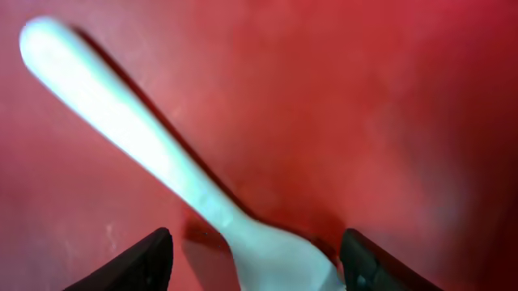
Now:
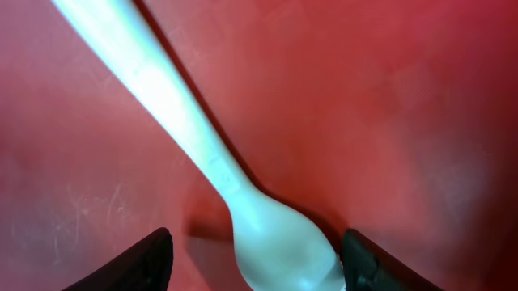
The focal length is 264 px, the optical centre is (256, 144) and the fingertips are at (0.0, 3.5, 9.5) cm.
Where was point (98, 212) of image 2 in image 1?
[90, 249]
